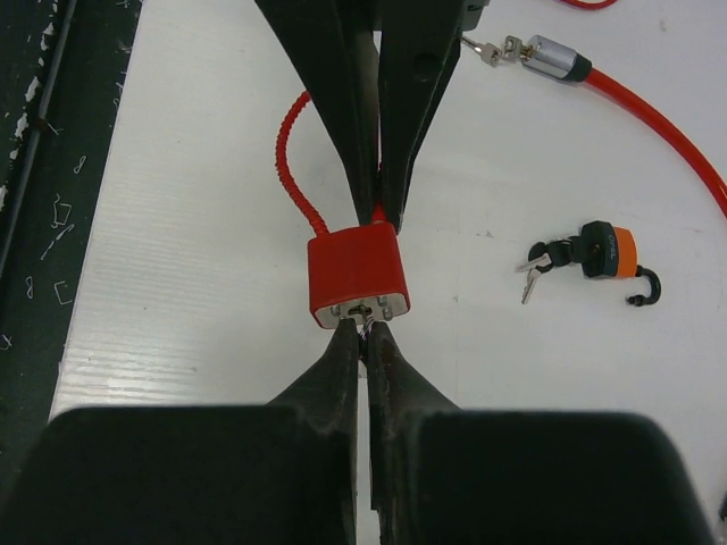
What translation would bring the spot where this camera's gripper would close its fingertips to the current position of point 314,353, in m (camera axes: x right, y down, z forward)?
(-0.033, 0.029, 0.130)

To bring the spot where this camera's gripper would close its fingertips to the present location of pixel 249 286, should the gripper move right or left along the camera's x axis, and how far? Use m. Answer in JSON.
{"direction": "left", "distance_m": 0.072}

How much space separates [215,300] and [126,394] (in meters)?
0.07

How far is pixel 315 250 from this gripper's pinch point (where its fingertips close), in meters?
0.04

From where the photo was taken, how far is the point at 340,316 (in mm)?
155

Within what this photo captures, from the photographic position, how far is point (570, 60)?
386 mm

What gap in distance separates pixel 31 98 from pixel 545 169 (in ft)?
1.21

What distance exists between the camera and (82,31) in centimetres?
28.8

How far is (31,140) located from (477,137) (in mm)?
307

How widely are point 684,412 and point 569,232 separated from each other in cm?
18.2

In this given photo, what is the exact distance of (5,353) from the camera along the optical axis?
0.788ft

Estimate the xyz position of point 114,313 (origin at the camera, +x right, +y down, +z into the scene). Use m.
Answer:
(-0.142, 0.020, 0.248)

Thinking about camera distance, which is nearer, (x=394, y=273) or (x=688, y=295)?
(x=394, y=273)

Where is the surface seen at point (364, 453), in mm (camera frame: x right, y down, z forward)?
(-1, 36, 92)

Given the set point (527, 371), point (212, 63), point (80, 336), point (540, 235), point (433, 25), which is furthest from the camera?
point (540, 235)

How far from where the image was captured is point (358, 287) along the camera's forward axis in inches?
5.87

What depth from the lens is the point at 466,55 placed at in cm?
37.7

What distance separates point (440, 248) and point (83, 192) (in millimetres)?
236

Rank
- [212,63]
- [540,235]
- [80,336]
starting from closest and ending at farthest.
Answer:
[80,336]
[212,63]
[540,235]

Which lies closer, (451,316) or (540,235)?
(451,316)

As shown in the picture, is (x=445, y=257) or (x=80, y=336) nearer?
(x=80, y=336)

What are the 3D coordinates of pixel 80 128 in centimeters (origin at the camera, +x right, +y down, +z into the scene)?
(-18.1, -9.4, 27.6)

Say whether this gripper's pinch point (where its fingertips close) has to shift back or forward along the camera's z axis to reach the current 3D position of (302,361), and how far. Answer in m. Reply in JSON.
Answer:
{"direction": "forward", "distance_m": 0.127}

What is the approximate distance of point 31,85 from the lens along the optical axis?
258mm

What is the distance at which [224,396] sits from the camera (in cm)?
25.7

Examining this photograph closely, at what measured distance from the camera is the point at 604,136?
0.41 meters

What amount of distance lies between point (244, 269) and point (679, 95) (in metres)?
0.49
